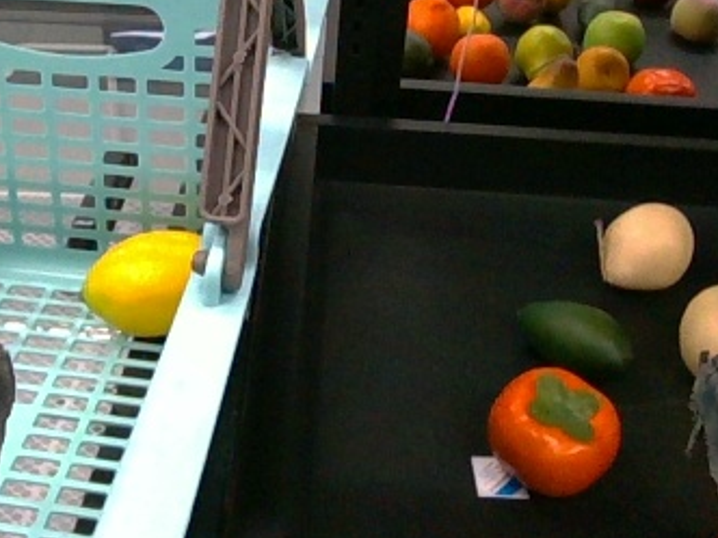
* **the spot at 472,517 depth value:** 0.60 meters
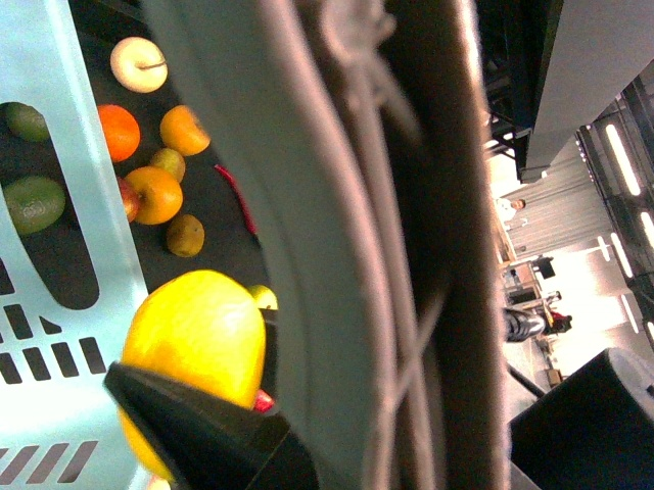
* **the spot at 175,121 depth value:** 0.65 meters
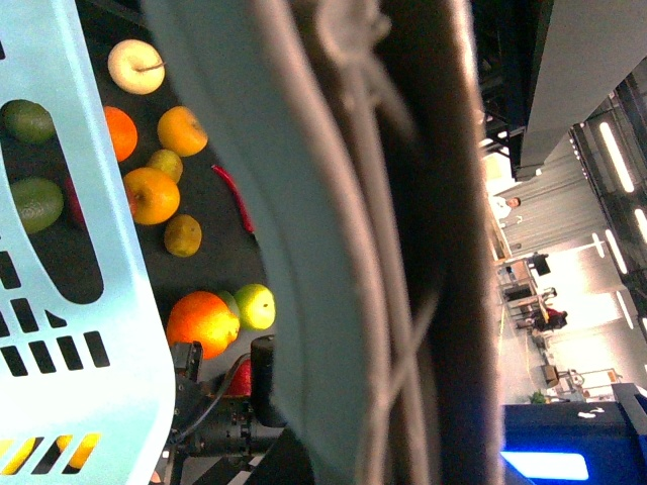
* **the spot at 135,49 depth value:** 0.61 meters
